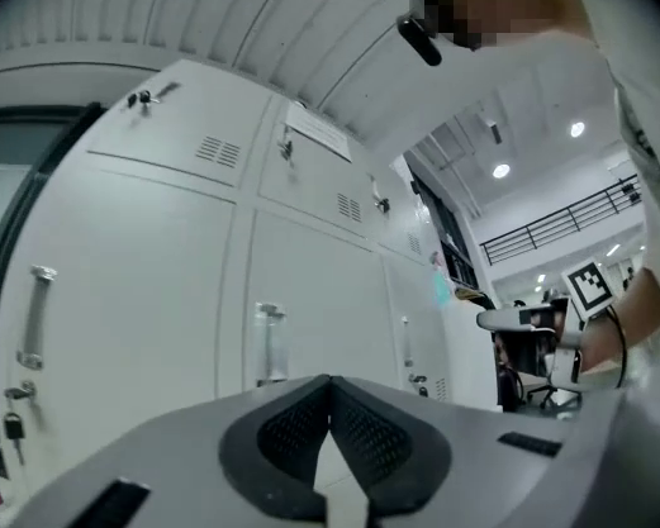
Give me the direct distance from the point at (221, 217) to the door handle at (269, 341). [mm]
about 181 millimetres
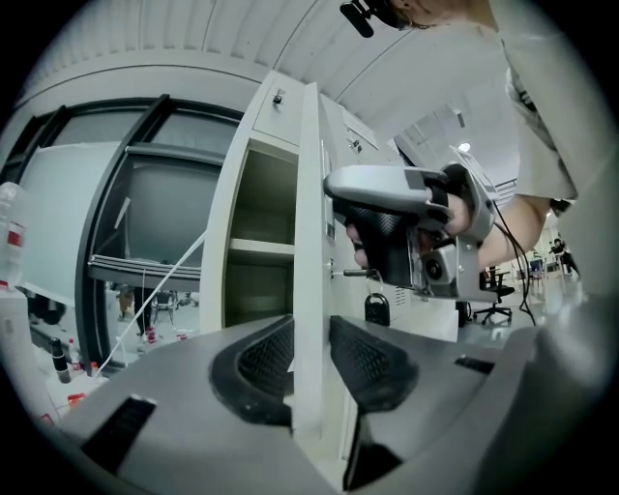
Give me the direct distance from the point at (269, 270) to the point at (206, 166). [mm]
about 942 millimetres
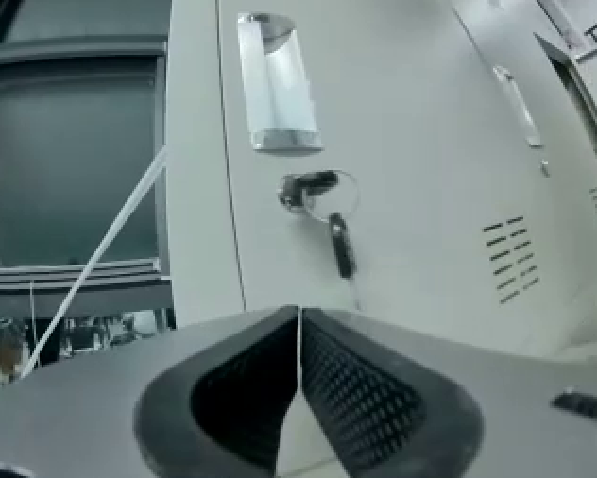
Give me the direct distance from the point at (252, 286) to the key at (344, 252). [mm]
about 48 millimetres
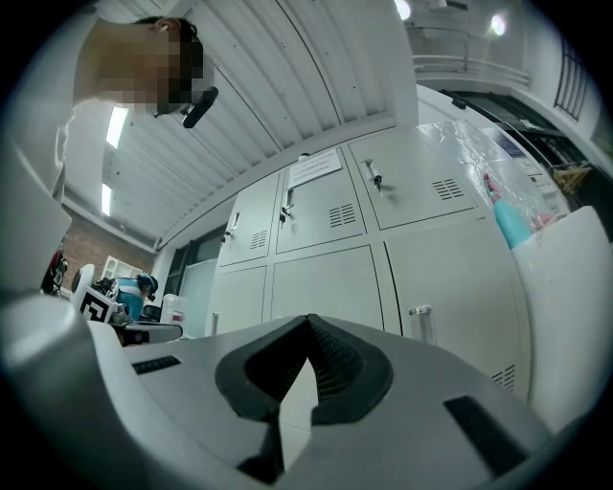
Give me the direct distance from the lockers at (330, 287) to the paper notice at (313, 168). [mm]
about 439 millimetres
